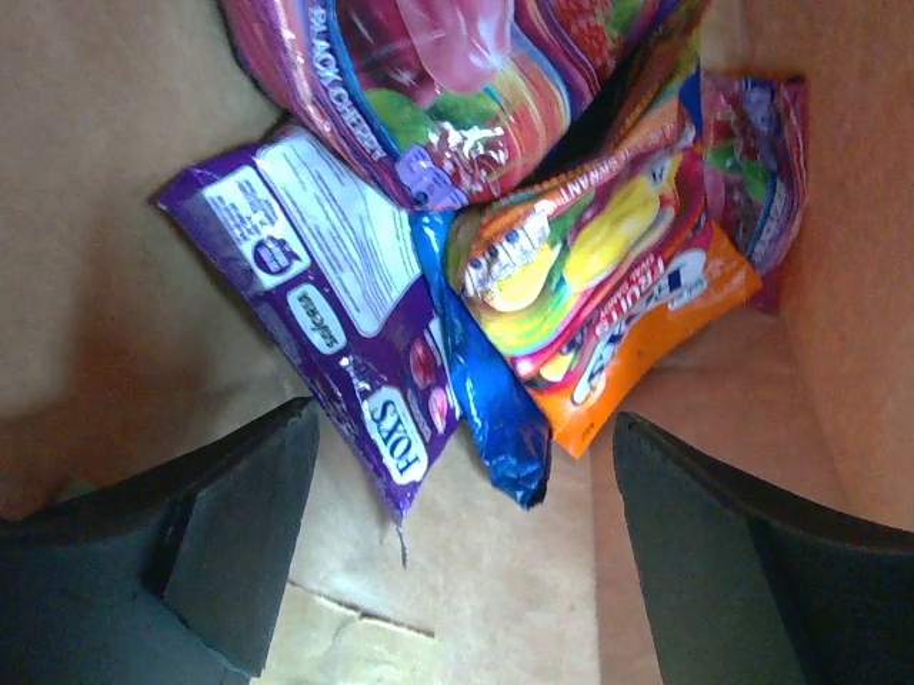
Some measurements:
- the purple packet at (312,246) left-right relation to gripper: left
- tool tip to the purple packet at (312,246) along axis: 3.3 cm
